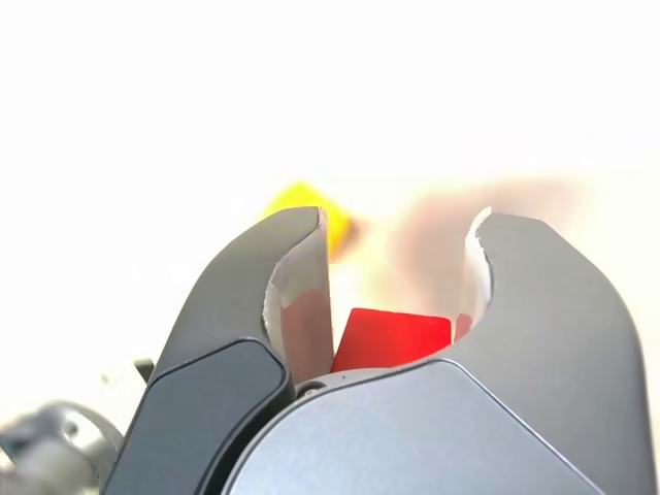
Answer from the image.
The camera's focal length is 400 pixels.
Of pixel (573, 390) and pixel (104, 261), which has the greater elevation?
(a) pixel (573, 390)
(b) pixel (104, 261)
(a)
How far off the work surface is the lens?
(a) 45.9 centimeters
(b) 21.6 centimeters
(b)
